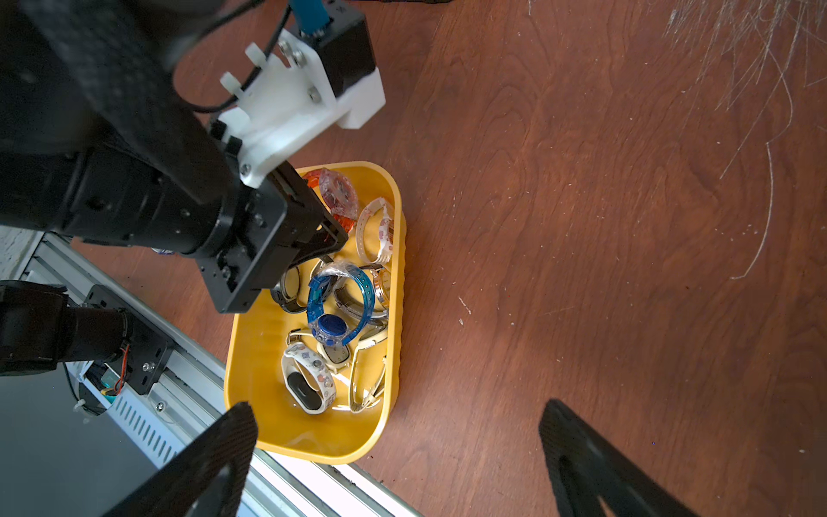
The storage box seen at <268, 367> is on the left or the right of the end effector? Left.
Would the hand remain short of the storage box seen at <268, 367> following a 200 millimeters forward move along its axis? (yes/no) No.
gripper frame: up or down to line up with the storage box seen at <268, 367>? Down.
